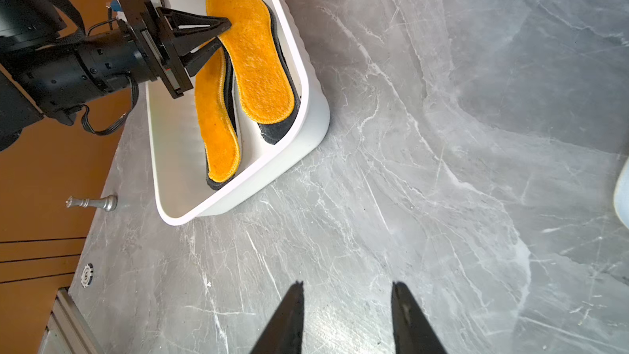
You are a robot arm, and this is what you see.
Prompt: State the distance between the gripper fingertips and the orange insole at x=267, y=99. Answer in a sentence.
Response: The orange insole at x=267, y=99 is 27.1 centimeters away.

